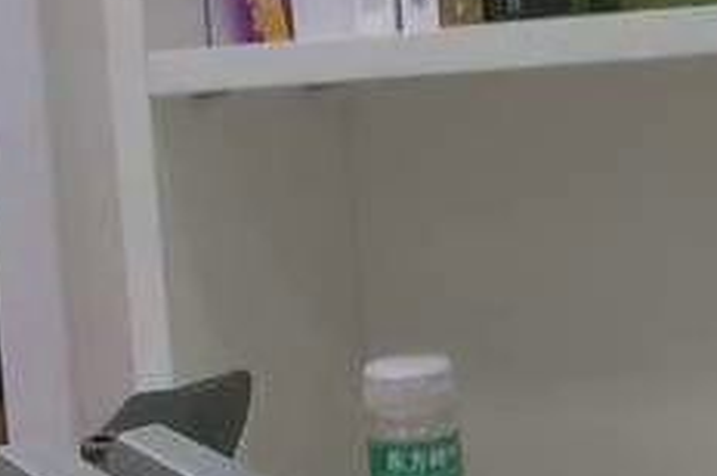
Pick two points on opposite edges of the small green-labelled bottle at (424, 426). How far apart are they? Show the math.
True size ≈ 3.8 cm
Edge pixels: (368, 430), (457, 424)
Size in pixels = sqrt((457 - 368)^2 + (430 - 424)^2) = 89 px
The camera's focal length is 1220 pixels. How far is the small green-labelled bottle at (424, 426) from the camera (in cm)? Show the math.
Distance from the camera = focal length * true size / size in pixels = 1220 * 3.8 / 89 = 52.1 cm
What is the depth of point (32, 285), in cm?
80.8
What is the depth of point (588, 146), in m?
0.712
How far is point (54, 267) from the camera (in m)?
0.802
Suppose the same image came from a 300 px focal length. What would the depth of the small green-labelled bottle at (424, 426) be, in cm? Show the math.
Distance from the camera = focal length * true size / size in pixels = 300 * 3.8 / 89 = 12.8 cm
